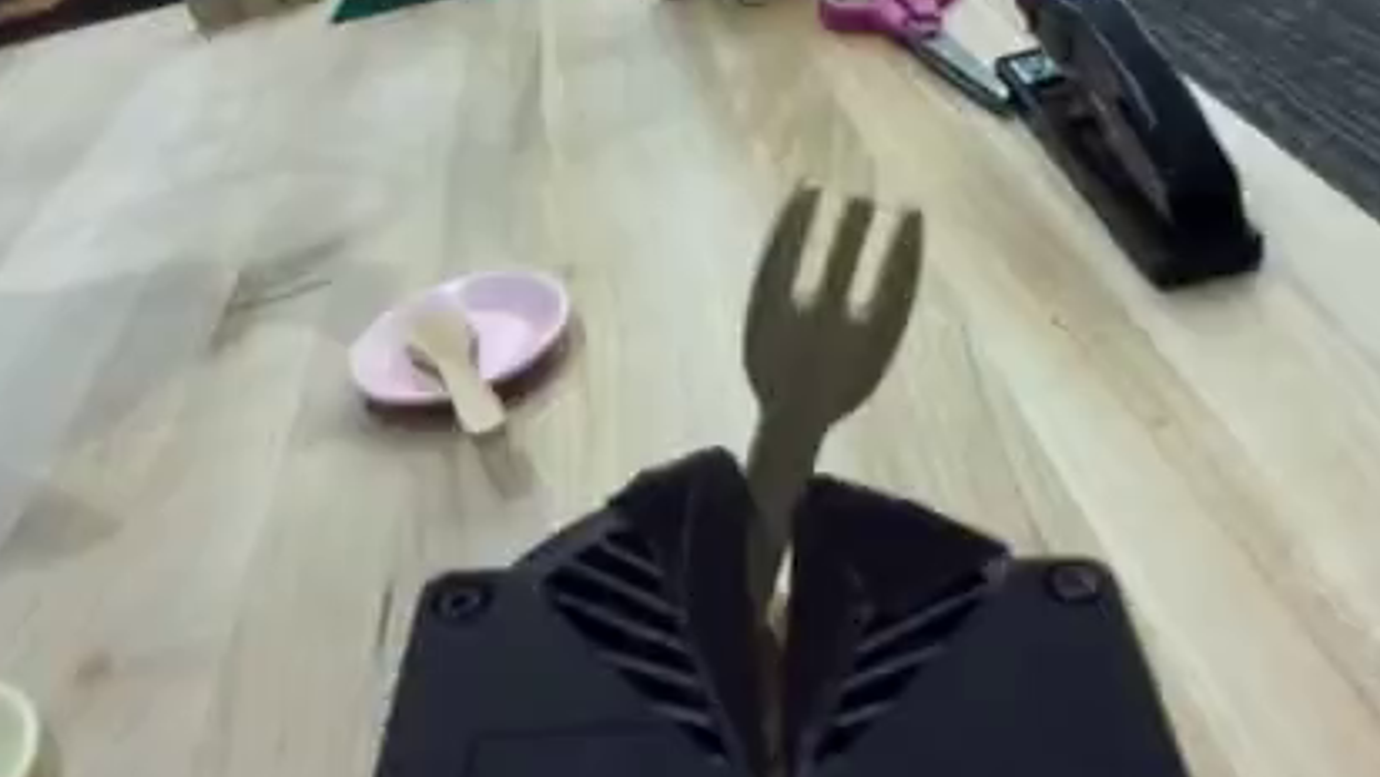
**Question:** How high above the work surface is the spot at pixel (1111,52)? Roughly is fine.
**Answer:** 51mm

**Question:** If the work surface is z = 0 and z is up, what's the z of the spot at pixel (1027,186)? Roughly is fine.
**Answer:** 0mm

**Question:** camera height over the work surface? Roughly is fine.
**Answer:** 217mm

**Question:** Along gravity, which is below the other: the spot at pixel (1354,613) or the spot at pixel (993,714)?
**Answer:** the spot at pixel (1354,613)

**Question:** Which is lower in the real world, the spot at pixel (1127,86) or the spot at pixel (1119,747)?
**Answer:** the spot at pixel (1127,86)

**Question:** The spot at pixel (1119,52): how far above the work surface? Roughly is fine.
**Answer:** 51mm

